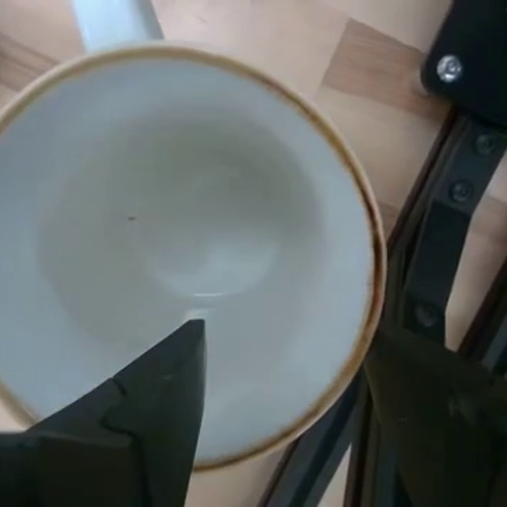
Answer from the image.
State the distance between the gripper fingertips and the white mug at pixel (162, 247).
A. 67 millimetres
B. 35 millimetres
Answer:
A.
